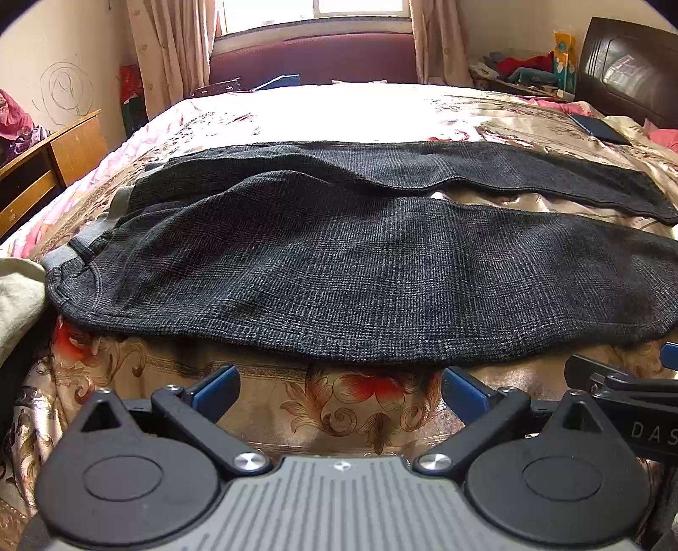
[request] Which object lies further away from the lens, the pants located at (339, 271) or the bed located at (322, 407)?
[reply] The pants
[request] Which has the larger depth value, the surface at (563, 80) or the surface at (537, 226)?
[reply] The surface at (563, 80)
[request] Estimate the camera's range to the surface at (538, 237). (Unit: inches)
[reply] ~9.5 inches
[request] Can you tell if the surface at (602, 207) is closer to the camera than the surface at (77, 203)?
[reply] Yes
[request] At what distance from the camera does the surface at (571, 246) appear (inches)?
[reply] ~8.9 inches
